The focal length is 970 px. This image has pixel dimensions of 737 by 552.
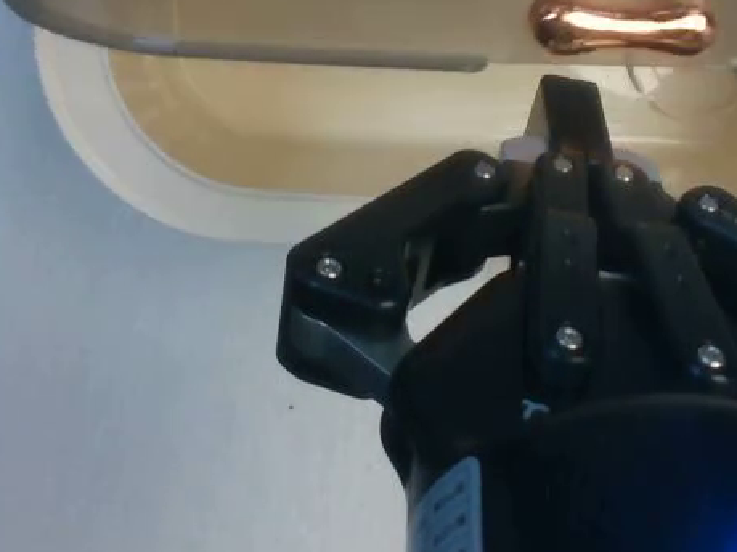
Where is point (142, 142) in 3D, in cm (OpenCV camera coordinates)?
(-8.1, -4.8, 35.5)

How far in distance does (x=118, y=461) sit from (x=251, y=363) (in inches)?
3.66

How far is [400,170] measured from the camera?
0.467 m

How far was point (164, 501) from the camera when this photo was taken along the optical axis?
1.811 feet

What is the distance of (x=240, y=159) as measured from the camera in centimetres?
44.3

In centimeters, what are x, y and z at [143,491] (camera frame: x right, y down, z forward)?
(-12.4, 11.9, 55.1)

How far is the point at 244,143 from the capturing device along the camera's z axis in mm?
475

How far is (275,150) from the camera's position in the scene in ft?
1.566

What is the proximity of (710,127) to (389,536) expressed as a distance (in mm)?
284

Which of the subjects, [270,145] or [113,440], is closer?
[270,145]

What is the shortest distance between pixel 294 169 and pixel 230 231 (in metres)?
0.097

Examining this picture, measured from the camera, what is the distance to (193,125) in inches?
17.92

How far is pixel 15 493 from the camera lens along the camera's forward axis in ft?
1.809

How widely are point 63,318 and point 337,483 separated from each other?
173mm

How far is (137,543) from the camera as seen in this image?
55.9cm

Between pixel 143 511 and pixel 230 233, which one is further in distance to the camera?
pixel 143 511

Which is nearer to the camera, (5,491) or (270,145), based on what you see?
(270,145)
